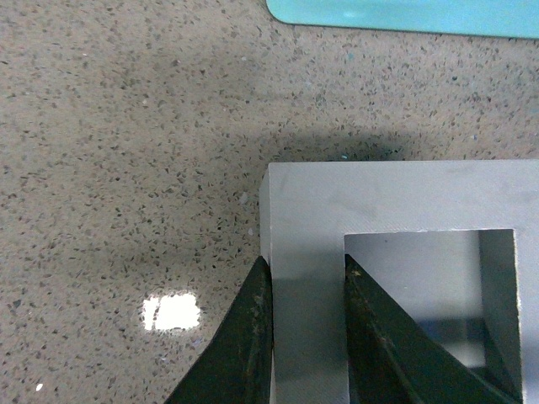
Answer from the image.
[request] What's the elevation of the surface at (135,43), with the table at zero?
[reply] 0.0 cm.
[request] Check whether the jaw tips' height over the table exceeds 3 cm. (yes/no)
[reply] Yes.
